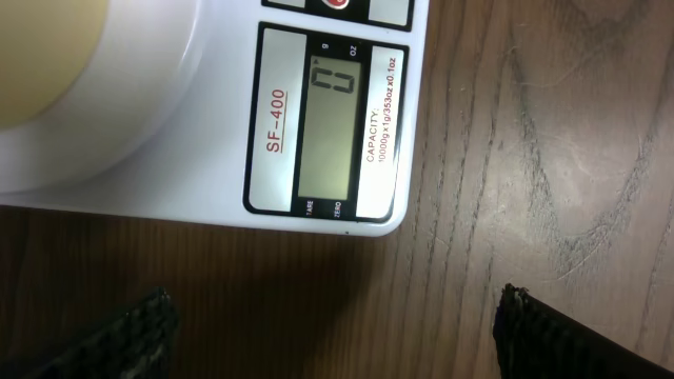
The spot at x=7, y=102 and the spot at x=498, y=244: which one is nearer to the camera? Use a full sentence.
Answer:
Measured from the camera, the closer of the spot at x=7, y=102 and the spot at x=498, y=244 is the spot at x=7, y=102.
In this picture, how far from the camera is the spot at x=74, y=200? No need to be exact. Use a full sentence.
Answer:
From the lens, the spot at x=74, y=200 is about 12 cm away.
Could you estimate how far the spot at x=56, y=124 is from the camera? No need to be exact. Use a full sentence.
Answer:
The distance between the lens and the spot at x=56, y=124 is 10 cm.
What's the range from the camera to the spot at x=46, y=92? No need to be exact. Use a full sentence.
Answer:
Along the camera's viewing axis, the spot at x=46, y=92 is 10 cm out.
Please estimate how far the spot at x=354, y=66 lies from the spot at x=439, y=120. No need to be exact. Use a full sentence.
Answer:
A string stretched from the spot at x=354, y=66 to the spot at x=439, y=120 would measure 5 cm.
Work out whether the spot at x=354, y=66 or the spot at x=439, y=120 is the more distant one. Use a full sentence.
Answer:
Comparing how far the spot at x=354, y=66 and the spot at x=439, y=120 are from the camera, the farther is the spot at x=439, y=120.
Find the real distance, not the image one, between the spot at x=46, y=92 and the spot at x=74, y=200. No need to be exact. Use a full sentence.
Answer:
Between the spot at x=46, y=92 and the spot at x=74, y=200, the distance is 4 cm.
